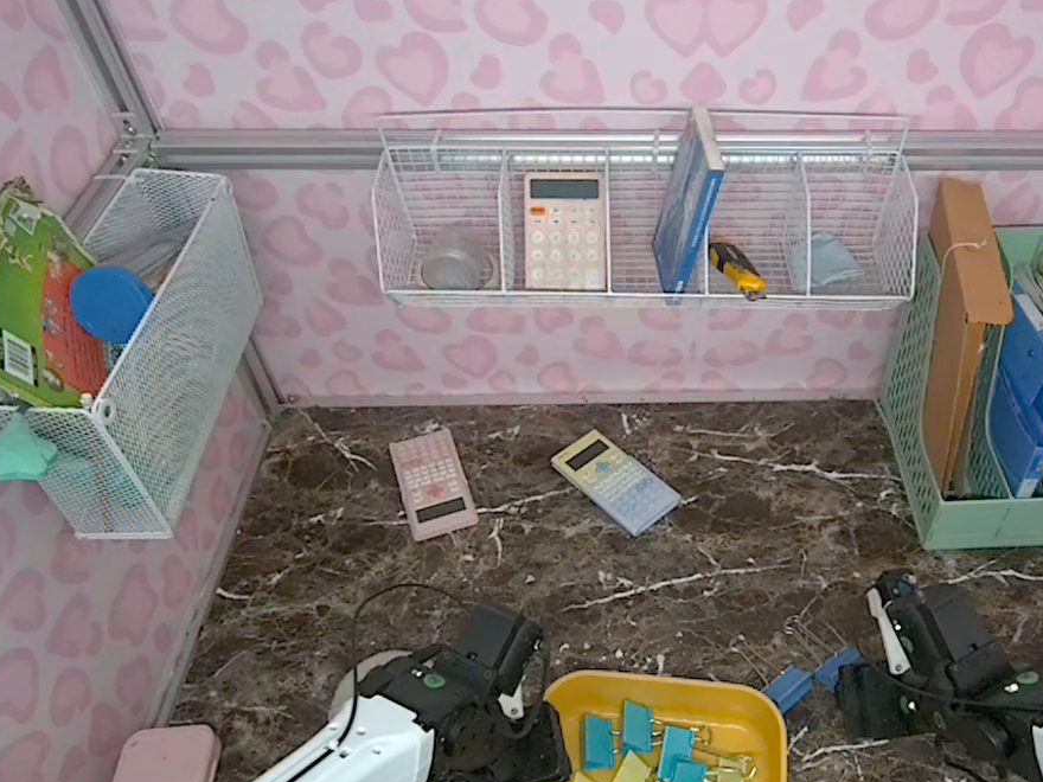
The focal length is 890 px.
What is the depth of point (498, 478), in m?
1.15
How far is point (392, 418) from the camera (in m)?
1.23
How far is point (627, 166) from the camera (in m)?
0.96
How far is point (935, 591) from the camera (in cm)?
71.4
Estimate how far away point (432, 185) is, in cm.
98.2
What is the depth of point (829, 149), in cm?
94.9
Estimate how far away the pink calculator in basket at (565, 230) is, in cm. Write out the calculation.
Edges: (565, 170), (565, 289)
Real size ≈ 13.0 cm
Apparent size = 289 - 170 = 119 px
Depth = focal length * real size / apparent size = 890 * 13.0 / 119 = 97.2 cm
